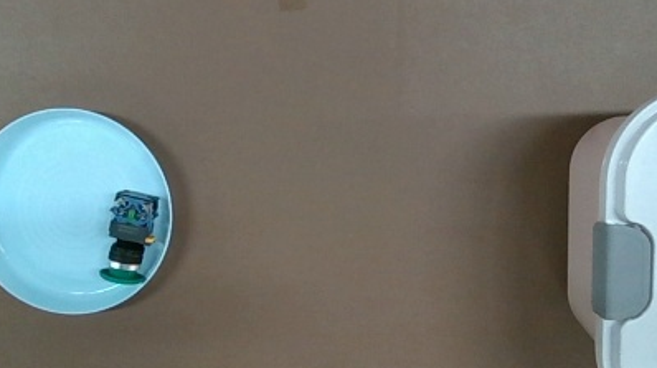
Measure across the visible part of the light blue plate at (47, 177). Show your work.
True span ≈ 18.3 cm
Edge pixels: (68, 109), (68, 312)
Span in the image = 312 - 109 = 203 px
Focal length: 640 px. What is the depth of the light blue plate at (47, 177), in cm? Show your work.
Depth = focal length × true span / span in the image = 640 × 18.3 / 203 = 57.7 cm
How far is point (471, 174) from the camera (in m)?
0.57
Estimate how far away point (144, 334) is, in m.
0.59
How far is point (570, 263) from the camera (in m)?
0.56
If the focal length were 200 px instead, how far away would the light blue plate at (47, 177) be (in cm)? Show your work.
Depth = focal length × true span / span in the image = 200 × 18.3 / 203 = 18.0 cm
